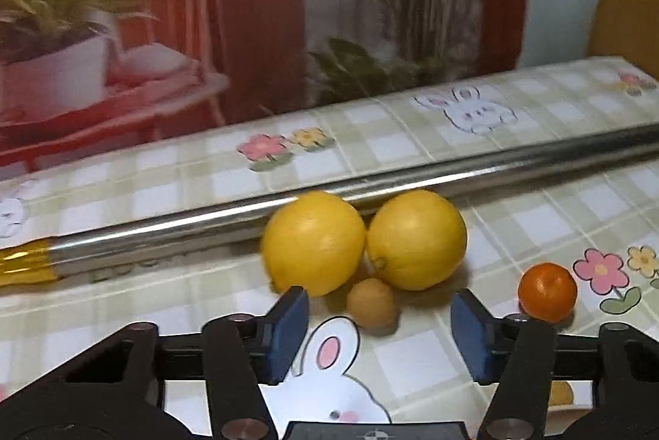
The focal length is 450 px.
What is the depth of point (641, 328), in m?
0.240
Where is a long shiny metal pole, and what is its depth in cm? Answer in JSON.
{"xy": [46, 260], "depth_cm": 23.7}
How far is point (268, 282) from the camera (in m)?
0.266
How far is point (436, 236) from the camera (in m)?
0.240
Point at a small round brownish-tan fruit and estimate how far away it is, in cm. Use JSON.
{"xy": [371, 303], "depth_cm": 23.5}
